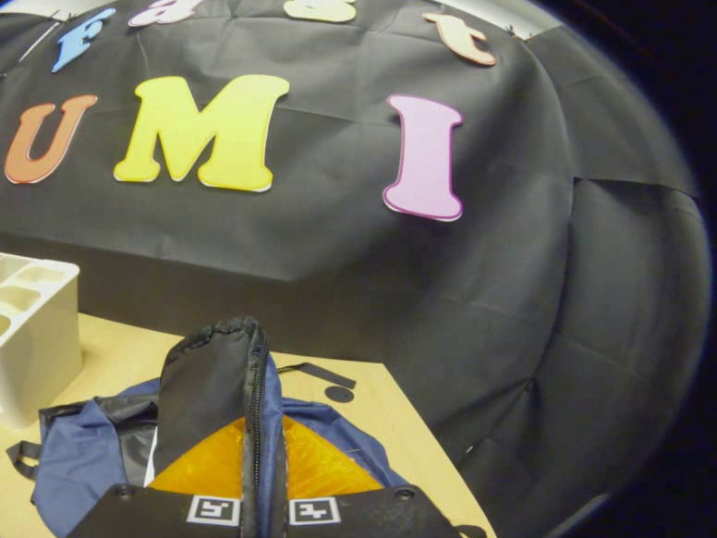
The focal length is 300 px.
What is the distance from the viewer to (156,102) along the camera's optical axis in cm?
45.7

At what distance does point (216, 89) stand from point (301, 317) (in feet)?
1.898

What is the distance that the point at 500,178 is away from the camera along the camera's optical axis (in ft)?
1.975

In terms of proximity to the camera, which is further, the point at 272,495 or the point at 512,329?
the point at 512,329

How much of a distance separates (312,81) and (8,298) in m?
0.697

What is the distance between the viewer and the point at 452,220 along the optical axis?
59.4cm

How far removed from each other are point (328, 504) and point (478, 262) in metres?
0.636

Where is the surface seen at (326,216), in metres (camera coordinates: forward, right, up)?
(0.557, -0.055, 0.110)

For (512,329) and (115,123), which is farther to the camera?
(512,329)

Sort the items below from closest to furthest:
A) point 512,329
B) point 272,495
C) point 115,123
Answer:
point 272,495 → point 115,123 → point 512,329

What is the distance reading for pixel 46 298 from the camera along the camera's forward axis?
212 millimetres

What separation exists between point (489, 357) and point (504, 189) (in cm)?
43.4

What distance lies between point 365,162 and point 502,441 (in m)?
0.873

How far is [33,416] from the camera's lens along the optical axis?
0.155 metres

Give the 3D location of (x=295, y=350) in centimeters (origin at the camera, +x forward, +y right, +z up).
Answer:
(60.9, -12.9, -19.4)

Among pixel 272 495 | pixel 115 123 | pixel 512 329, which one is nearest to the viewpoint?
pixel 272 495

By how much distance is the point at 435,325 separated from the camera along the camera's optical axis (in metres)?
0.645

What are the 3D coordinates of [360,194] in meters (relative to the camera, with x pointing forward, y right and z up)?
(0.561, 0.011, 0.158)

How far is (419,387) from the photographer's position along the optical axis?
0.677 metres

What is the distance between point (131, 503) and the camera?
3.7 cm

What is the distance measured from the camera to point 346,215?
0.564m

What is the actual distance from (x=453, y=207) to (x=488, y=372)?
454 millimetres

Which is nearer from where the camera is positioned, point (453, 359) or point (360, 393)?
point (360, 393)
